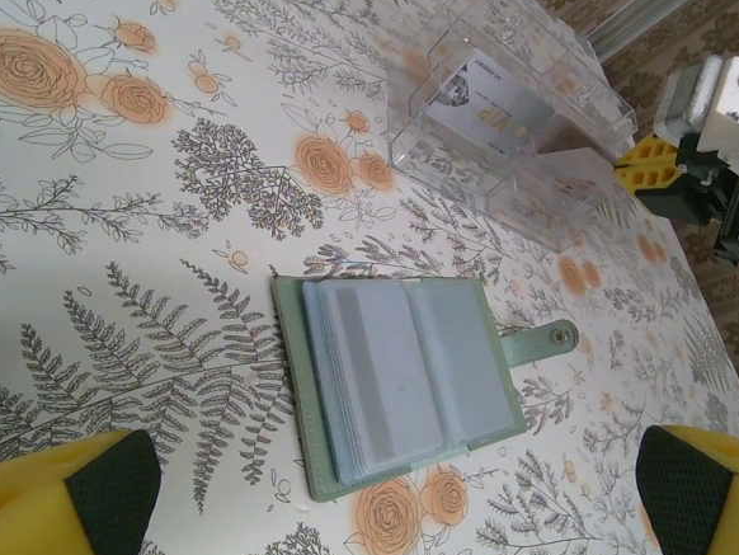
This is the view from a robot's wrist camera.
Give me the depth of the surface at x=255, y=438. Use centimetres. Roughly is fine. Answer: 21 centimetres.
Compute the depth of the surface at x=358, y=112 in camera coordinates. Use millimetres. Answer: 339 millimetres.
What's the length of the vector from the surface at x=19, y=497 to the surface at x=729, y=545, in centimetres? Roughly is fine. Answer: 10 centimetres.
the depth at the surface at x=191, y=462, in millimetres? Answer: 191 millimetres.
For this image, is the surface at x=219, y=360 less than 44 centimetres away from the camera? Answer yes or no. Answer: Yes.
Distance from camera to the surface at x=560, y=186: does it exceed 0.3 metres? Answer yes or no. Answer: Yes.
